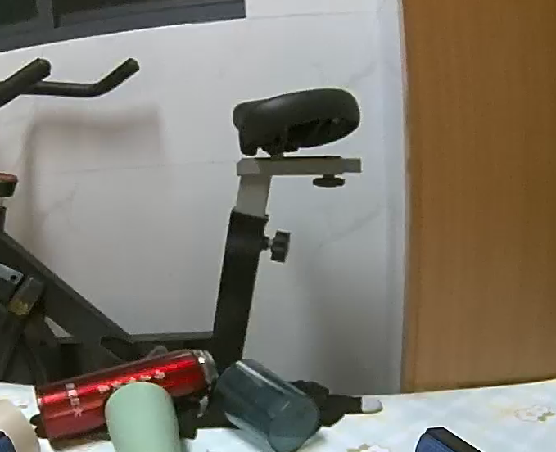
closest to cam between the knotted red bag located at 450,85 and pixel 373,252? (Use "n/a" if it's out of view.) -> n/a
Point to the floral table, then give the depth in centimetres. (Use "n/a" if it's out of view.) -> 530,439, 53.1cm
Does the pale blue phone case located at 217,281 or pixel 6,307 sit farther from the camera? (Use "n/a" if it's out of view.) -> n/a
